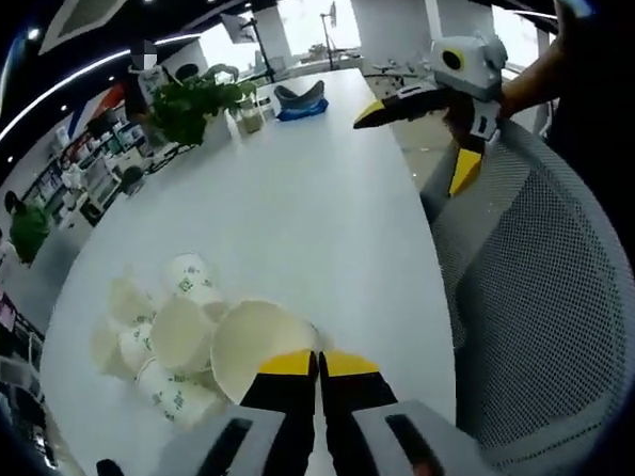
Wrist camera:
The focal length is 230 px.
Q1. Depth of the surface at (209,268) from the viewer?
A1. 12.5 in.

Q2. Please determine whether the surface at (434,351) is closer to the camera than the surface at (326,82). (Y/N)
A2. Y.

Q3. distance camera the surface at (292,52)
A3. 152.6 in.

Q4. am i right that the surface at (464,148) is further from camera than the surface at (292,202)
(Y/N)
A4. N.

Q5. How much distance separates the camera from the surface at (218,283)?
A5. 11.6 in.

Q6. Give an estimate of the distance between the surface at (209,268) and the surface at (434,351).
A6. 12.6 in.

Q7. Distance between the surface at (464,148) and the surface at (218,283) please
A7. 13.3 in.

